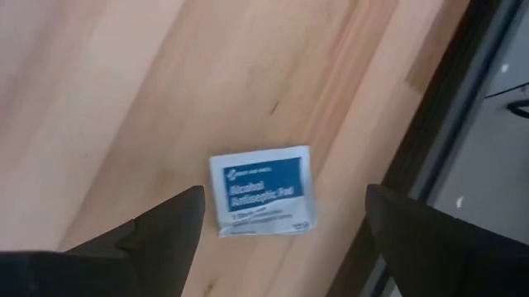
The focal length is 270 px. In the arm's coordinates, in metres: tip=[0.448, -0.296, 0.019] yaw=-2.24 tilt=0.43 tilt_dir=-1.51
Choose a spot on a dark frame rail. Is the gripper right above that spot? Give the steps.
Dark frame rail: pixel (462, 99)
Spot straight below the gripper: (271, 184)
Error right in the image ~ 0.096 m
Error up in the image ~ 0.043 m
Image right, in the arm's axes = (cos(yaw), sin(yaw)) = (cos(-2.24), sin(-2.24)) = (-0.620, -0.784)
Image up, in the arm's axes = (-sin(yaw), cos(yaw)) = (0.784, -0.620)
Move = error right * image right + error up * image up = 0.096 * (-0.620, -0.784) + 0.043 * (0.784, -0.620) = (-0.026, -0.102) m
Target = tip + move = (0.448, -0.296) + (-0.026, -0.102) = (0.422, -0.398) m
Length of the move = sqrt((-0.026)**2 + (-0.102)**2) = 0.105 m
Lined up (within 0.02 m)? 0.105 >= 0.02, so no
